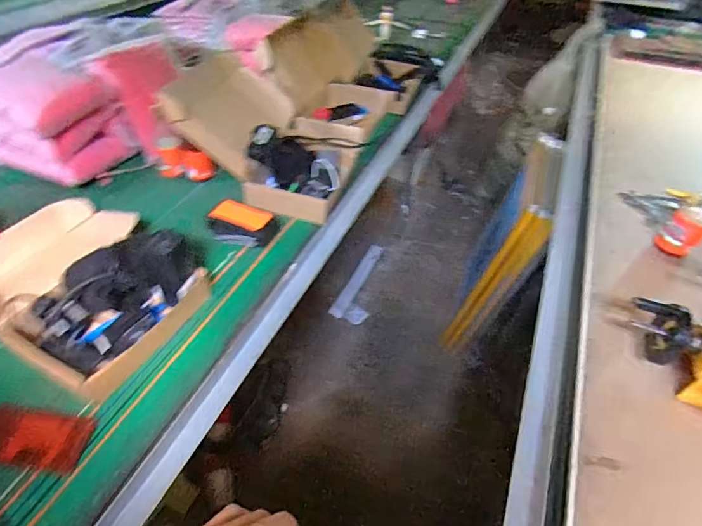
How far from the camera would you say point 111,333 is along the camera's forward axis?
0.664 meters

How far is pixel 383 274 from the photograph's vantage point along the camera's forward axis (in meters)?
2.051

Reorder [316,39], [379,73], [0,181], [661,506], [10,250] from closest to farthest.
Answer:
1. [661,506]
2. [10,250]
3. [0,181]
4. [316,39]
5. [379,73]

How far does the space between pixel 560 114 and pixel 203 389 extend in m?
1.932

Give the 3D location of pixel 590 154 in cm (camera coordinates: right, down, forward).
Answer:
(65.9, -30.1, 121.4)

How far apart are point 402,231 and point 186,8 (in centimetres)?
138.2

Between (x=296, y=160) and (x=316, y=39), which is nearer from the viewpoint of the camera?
(x=296, y=160)

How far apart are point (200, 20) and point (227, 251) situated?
4.418 feet

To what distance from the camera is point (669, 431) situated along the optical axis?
63.7 centimetres

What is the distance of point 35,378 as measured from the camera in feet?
2.098

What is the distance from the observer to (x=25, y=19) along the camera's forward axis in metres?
2.078

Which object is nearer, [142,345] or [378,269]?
[142,345]

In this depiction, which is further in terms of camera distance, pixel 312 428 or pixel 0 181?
pixel 312 428

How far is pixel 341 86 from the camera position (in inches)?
52.52

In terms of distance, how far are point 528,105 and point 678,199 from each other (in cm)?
125.3

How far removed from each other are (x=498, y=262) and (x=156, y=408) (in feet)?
3.611

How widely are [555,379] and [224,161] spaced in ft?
2.530

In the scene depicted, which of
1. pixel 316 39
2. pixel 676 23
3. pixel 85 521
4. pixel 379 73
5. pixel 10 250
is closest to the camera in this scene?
pixel 85 521

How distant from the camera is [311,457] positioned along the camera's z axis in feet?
4.700

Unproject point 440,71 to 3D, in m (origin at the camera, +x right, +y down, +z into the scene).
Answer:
(0.322, -0.698, 1.563)

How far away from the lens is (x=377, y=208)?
2.159 meters

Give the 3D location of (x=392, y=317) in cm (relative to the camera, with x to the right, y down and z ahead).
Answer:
(18.2, 24.7, 190.1)

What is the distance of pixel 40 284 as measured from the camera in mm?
805
